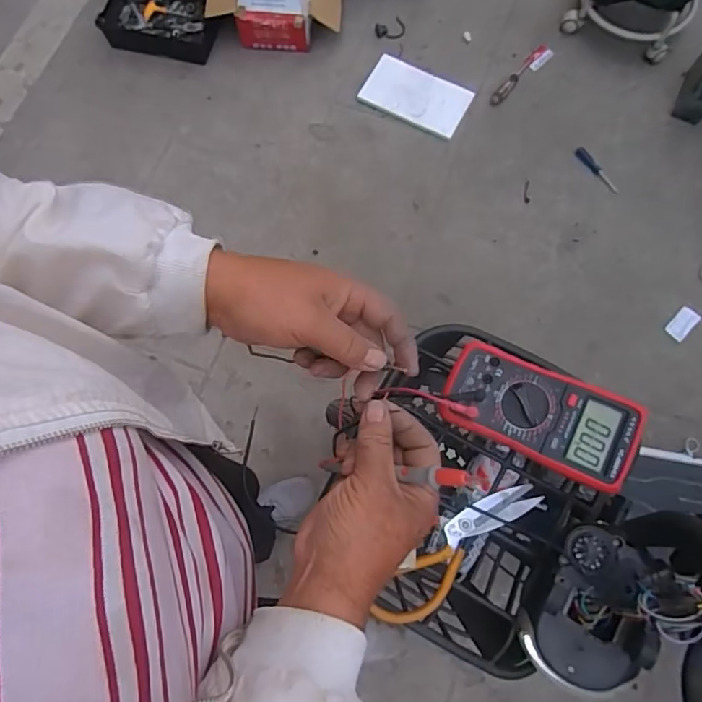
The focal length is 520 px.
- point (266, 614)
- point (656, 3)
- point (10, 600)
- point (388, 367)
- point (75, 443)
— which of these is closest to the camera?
point (10, 600)

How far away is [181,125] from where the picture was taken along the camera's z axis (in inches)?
62.78

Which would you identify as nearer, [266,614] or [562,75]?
[266,614]

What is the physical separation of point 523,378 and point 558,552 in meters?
0.166

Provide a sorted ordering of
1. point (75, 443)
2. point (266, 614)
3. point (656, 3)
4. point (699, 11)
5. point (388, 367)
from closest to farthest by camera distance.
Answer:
point (75, 443)
point (266, 614)
point (388, 367)
point (656, 3)
point (699, 11)

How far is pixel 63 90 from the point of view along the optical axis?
163.0 cm

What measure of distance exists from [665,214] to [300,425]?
1183mm

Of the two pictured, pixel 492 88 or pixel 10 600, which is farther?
pixel 492 88

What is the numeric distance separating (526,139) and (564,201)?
0.222 m

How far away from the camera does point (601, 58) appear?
5.352 feet

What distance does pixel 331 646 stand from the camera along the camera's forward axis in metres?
0.274

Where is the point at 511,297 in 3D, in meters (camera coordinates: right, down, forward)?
(0.417, -0.138, 1.349)

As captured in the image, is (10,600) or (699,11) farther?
(699,11)

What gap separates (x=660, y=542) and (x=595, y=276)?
108.5cm

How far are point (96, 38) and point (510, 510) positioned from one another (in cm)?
185.0

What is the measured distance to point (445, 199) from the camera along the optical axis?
57.85 inches

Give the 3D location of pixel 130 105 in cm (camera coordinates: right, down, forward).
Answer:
(-68.8, -76.7, 162.3)

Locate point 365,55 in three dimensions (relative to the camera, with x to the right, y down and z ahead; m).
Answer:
(0.044, -0.915, 1.609)

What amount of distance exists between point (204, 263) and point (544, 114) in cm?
157.4

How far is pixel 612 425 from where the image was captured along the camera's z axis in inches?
19.71

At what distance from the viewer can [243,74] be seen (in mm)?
1577

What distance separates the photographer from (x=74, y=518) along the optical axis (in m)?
0.202

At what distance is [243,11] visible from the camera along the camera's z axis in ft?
5.032
